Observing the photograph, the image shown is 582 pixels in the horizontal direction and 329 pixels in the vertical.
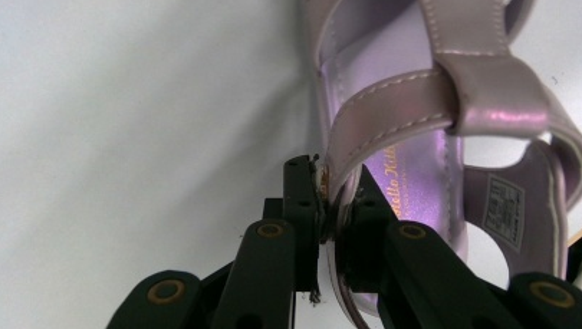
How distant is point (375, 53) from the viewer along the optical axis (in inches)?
4.29

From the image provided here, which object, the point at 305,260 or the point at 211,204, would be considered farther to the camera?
the point at 211,204

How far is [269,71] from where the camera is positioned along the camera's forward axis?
131 mm

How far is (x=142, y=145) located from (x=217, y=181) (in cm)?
3.5

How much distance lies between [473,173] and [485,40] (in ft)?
0.18

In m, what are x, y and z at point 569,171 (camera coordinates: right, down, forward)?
(0.066, 0.002, 0.072)

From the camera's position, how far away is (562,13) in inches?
5.11

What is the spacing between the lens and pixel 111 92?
0.13 metres

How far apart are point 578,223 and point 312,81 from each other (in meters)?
0.14

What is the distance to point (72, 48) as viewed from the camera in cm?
12.8

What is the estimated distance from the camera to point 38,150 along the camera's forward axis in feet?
0.44

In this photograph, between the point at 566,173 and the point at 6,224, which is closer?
the point at 566,173

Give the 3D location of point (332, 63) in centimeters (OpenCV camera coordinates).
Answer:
(1.4, -3.5, 10.8)

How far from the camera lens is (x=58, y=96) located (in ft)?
0.43

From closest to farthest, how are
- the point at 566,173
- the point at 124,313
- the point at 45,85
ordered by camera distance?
the point at 124,313 → the point at 566,173 → the point at 45,85

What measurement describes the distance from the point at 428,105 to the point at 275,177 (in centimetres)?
8.3

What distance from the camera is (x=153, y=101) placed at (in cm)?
13.2

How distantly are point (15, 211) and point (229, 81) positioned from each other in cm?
11.1

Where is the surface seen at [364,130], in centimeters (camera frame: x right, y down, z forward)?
(1.7, -0.8, 7.2)

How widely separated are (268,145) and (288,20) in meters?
0.05

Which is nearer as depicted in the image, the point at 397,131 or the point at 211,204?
the point at 397,131

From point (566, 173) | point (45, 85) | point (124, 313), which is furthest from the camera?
point (45, 85)

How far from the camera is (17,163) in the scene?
0.14 m
